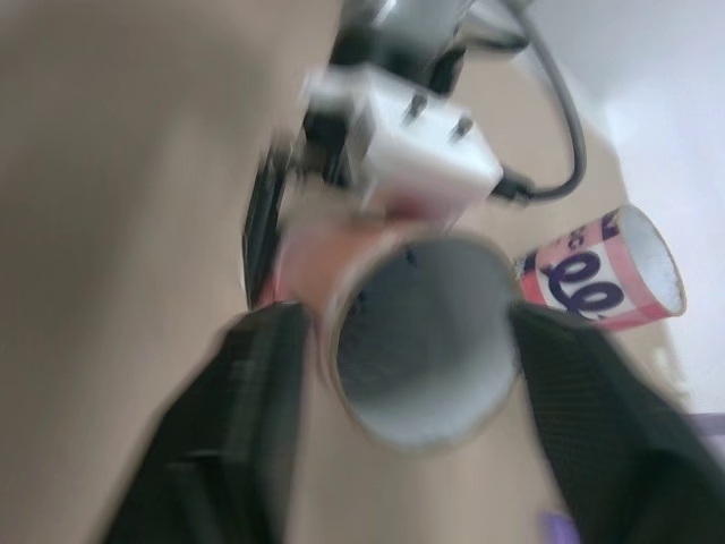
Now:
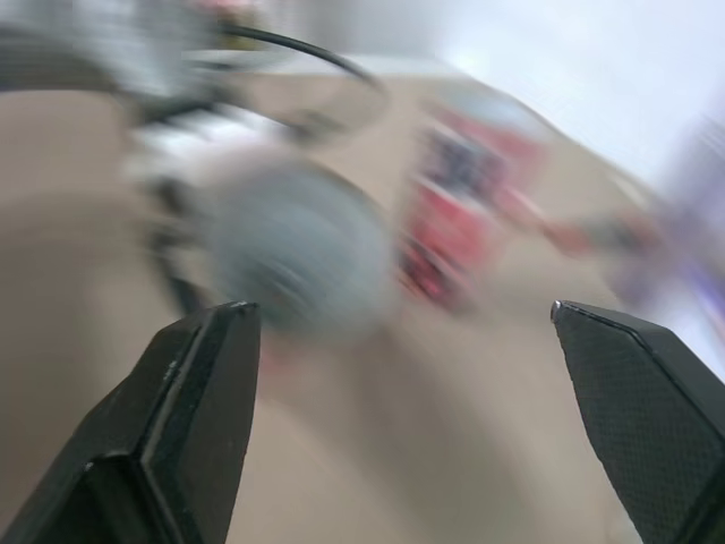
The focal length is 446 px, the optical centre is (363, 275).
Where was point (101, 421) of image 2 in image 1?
on the gripper
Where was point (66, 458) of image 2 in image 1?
on the gripper
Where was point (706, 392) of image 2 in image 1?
on the gripper
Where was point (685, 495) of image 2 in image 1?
on the gripper
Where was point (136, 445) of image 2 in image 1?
on the gripper
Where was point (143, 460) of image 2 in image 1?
on the gripper
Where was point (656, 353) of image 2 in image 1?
on the gripper
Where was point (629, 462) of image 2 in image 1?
on the gripper
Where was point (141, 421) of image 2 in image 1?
on the gripper
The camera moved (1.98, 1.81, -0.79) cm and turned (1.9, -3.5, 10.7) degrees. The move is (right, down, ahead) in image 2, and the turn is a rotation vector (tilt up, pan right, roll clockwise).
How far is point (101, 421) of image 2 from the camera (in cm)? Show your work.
Same point in image 1: it moves with the camera, so can't triangulate
Depth by eye ≈ 5.9 cm
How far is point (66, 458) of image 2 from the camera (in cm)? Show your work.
Same point in image 1: it moves with the camera, so can't triangulate
Depth by eye ≈ 5.6 cm
